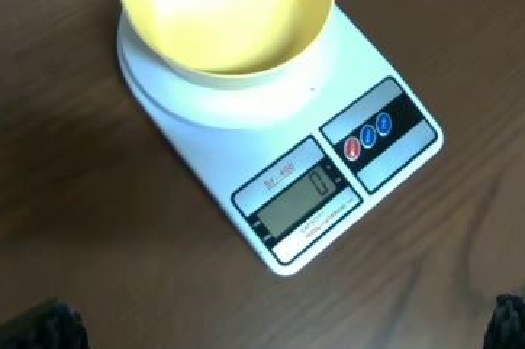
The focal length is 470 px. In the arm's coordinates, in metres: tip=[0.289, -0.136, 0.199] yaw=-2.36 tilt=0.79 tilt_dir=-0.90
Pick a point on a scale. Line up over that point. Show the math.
Scale: at (300, 146)
Where the gripper would land: (248, 327)
Error right in the picture ≈ 0.028 m
Error up in the picture ≈ 0.109 m
Picture right, in the arm's axes = (cos(yaw), sin(yaw)) = (cos(-2.36), sin(-2.36)) = (-0.710, -0.704)
Picture up, in the arm's axes = (-sin(yaw), cos(yaw)) = (0.704, -0.710)
Move = error right × picture right + error up × picture up = 0.028 × (-0.710, -0.704) + 0.109 × (0.704, -0.710) = (0.057, -0.097) m
Target = tip + move = (0.289, -0.136) + (0.057, -0.097) = (0.346, -0.233) m
Length of the move = √(0.057² + (-0.097)²) = 0.113 m
Lined up before the move (within 0.02 m)? 0.113 ≥ 0.02, so no
